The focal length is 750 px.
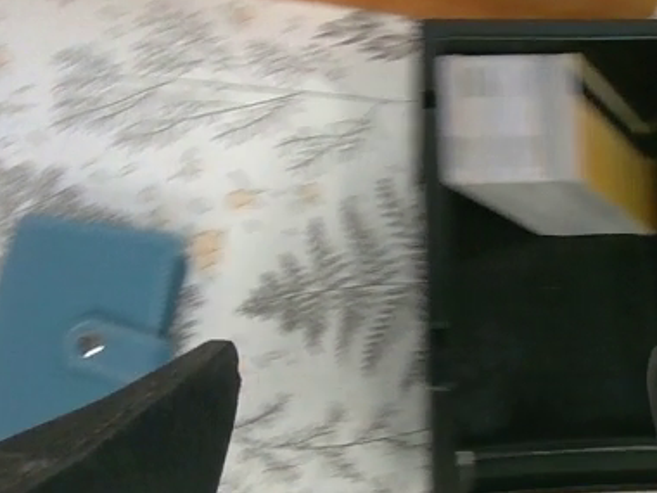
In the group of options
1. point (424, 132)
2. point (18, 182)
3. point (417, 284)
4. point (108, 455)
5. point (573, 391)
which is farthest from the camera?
point (18, 182)

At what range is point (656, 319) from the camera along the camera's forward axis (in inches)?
12.51

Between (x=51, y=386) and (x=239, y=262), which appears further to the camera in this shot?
(x=239, y=262)

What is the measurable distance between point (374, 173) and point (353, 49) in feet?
0.218

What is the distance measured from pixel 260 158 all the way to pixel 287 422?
0.123m

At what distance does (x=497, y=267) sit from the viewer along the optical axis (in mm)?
332

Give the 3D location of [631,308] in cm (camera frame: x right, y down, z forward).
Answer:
(13.7, 2.8, 32.1)

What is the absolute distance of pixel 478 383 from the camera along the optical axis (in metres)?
0.319

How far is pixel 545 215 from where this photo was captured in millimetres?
304

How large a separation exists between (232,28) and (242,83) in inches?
1.22

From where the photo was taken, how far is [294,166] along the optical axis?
35.8cm

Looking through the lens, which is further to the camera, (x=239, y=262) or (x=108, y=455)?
(x=239, y=262)

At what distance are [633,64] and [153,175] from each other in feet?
0.718

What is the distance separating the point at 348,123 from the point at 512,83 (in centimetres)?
10.4

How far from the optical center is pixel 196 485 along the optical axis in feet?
0.425

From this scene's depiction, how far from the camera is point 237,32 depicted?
381 mm

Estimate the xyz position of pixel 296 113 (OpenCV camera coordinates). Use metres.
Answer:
(-0.014, -0.063, 0.366)

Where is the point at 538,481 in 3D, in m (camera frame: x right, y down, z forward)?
(0.078, 0.088, 0.269)

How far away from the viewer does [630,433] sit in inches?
12.06

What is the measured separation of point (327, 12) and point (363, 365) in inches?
6.97

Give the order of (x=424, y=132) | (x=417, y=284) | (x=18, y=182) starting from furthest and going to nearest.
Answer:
(x=18, y=182) > (x=417, y=284) > (x=424, y=132)

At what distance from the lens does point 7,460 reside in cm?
9.1

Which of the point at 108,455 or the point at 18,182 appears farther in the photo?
the point at 18,182
